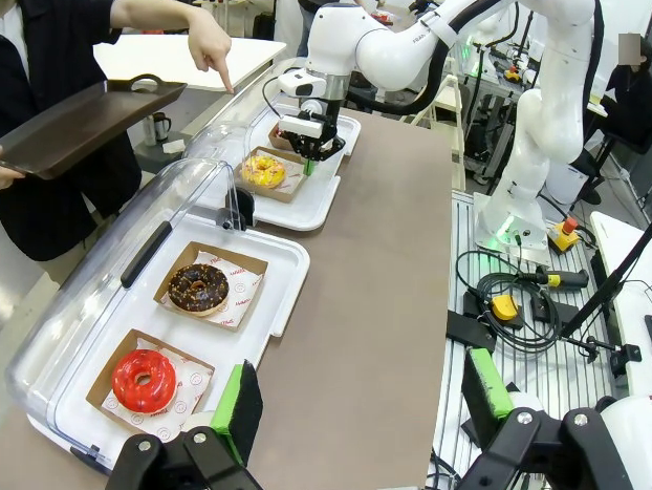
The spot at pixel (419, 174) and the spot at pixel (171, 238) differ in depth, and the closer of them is the spot at pixel (171, 238).
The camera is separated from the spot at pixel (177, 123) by 2367mm.
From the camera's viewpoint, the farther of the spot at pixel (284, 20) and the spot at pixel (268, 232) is the spot at pixel (284, 20).
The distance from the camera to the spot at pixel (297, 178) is 800mm.
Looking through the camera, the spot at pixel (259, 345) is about 525mm away.
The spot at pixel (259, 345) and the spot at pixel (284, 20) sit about 2799mm from each other.
